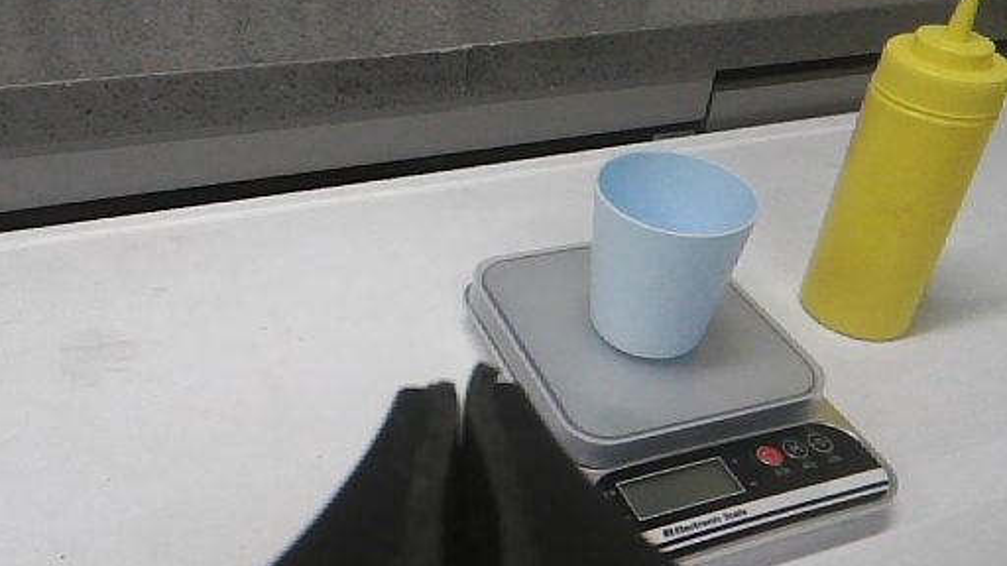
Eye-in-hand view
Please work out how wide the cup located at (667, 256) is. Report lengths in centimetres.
6.7 cm
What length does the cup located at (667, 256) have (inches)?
4.0 in
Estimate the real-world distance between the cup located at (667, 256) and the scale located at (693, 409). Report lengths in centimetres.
7.7 cm
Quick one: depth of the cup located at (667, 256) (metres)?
0.427 m
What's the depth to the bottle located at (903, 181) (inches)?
19.5 in
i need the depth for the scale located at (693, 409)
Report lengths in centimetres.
44.9 cm
